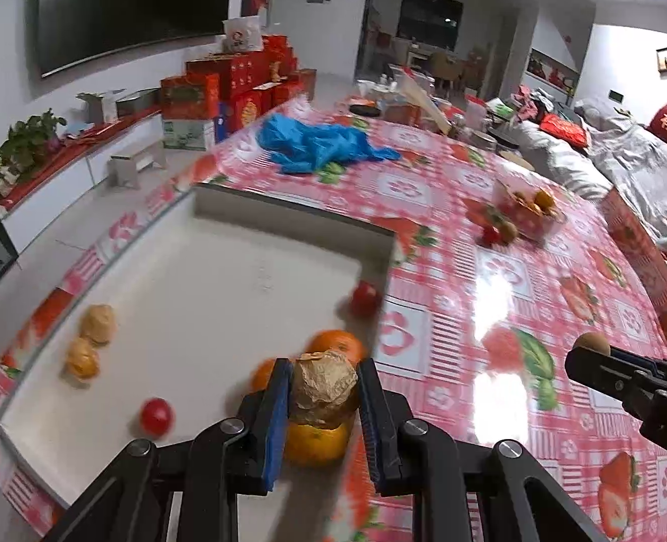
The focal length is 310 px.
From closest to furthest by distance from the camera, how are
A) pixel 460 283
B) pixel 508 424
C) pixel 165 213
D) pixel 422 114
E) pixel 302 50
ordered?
pixel 508 424
pixel 165 213
pixel 460 283
pixel 422 114
pixel 302 50

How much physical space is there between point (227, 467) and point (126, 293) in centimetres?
21.8

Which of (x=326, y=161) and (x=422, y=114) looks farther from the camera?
(x=422, y=114)

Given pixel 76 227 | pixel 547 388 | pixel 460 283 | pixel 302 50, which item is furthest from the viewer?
pixel 302 50

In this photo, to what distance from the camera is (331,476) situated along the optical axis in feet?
0.479

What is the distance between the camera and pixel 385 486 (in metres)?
0.063

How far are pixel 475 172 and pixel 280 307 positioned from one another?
46.7 cm

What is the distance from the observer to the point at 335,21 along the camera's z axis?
3.221 metres

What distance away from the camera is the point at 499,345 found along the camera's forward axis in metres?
0.239

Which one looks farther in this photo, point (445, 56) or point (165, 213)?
point (445, 56)

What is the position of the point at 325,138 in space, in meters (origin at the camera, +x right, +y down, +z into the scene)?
(-0.011, -0.206, 0.452)

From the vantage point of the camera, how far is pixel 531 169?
26.43 inches

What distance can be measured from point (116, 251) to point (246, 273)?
0.126 m

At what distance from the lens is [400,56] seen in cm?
433.0

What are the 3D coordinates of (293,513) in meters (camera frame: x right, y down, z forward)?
(-0.021, 0.132, 0.131)

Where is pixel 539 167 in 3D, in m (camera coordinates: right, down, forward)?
(1.356, -0.696, 1.646)

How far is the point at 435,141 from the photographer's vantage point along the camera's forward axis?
1.977ft

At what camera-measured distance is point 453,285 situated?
11.28 inches

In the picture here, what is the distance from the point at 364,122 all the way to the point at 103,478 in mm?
686

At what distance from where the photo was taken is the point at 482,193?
1.501 feet

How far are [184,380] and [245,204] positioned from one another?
179 mm

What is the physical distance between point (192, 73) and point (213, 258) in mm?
1988

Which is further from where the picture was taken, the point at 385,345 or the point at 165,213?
the point at 165,213
